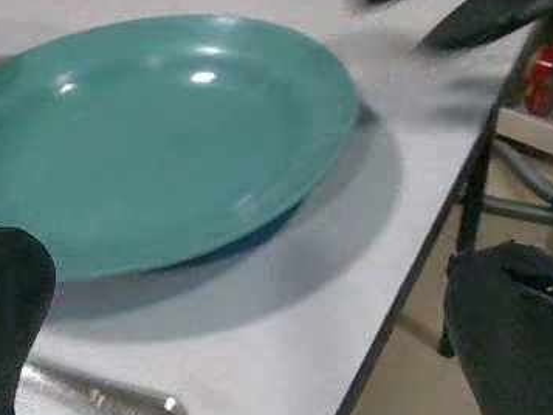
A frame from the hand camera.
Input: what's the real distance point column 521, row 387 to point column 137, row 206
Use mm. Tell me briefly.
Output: Measured in 3D, the distance from point column 521, row 387 to point column 137, row 206 is 229 mm.
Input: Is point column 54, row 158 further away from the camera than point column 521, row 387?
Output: yes
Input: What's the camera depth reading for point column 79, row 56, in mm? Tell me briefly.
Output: Seen from the camera, point column 79, row 56 lies at a depth of 374 mm.
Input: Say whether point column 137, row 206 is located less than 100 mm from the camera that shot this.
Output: no
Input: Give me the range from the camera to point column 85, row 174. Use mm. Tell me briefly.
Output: The estimated depth of point column 85, row 174 from the camera is 311 mm.
